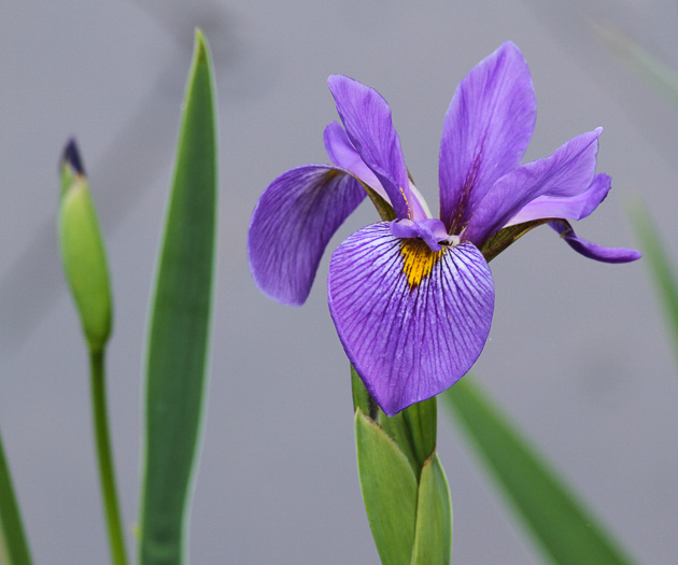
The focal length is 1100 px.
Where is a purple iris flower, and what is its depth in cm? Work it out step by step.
Pixel: (417, 252)
Edge pixels: (287, 304), (601, 129)
Apparent size = √((601 − 287)² + (304 − 129)²) = 359 px
Physical size ≈ 7.8 cm
Depth = focal length × physical size ÷ apparent size = 1100 × 7.8 ÷ 359 = 23.9 cm
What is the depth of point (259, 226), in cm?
25.9
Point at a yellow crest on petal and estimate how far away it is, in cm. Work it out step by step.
Pixel: (418, 260)
Edge pixels: (413, 288), (420, 239)
Apparent size = √((420 − 413)² + (288 − 239)²) = 49 px
Physical size ≈ 1.1 cm
Depth = focal length × physical size ÷ apparent size = 1100 × 1.1 ÷ 49 = 24.7 cm
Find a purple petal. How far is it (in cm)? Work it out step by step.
Pixel: (484, 132)
Edge pixels: (448, 229), (514, 46)
Apparent size = √((514 − 448)² + (229 − 46)²) = 195 px
Physical size ≈ 4.4 cm
Depth = focal length × physical size ÷ apparent size = 1100 × 4.4 ÷ 195 = 24.8 cm
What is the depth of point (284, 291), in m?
0.27
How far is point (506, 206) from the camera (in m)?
0.23
